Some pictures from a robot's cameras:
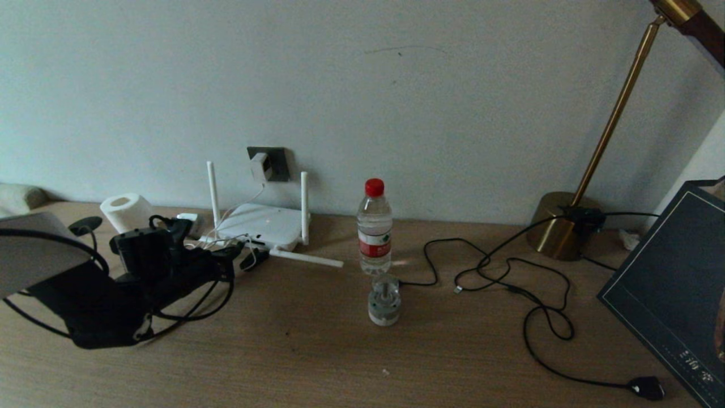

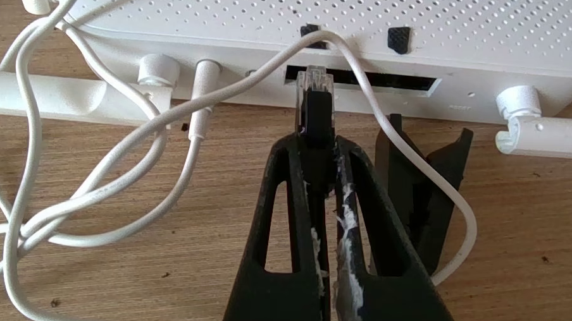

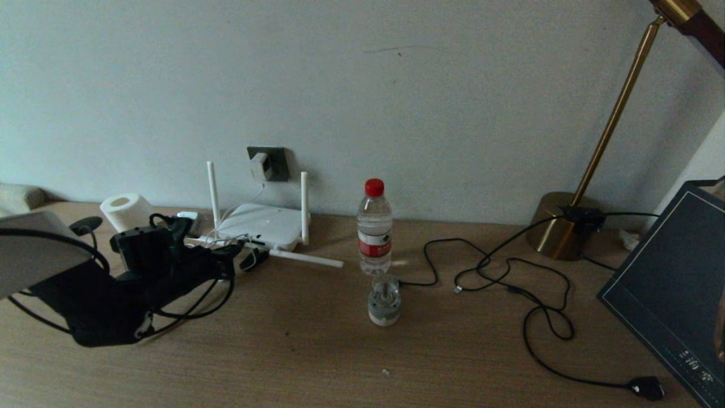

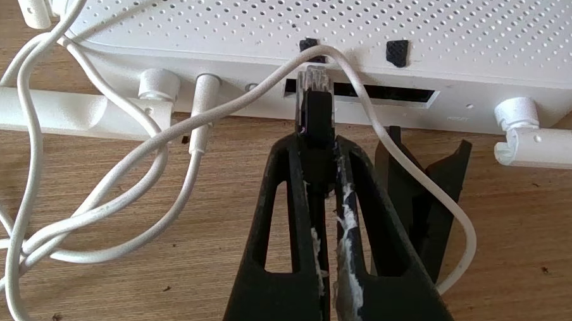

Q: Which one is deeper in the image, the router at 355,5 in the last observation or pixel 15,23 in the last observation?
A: Probably pixel 15,23 in the last observation.
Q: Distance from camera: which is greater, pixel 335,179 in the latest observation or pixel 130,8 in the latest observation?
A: The farther one is pixel 130,8 in the latest observation.
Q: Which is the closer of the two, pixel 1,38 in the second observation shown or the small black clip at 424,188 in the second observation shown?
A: The small black clip at 424,188 in the second observation shown is closer.
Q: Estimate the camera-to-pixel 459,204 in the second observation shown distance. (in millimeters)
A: I'd say 151 mm.
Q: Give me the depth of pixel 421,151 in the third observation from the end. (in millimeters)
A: The camera is 183 mm from pixel 421,151 in the third observation from the end.
